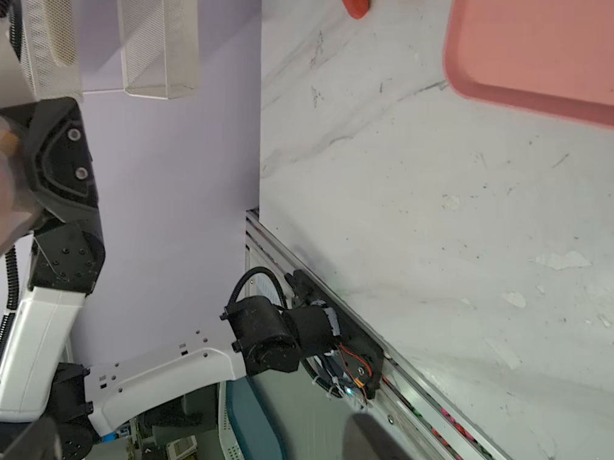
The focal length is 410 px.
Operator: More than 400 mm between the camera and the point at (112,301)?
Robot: yes
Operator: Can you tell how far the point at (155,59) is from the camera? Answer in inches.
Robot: 23.0
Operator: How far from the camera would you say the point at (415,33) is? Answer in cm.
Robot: 40.7
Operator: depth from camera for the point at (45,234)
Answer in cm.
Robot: 28.5
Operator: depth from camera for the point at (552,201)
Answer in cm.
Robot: 33.8
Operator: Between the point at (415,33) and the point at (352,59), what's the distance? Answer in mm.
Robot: 94
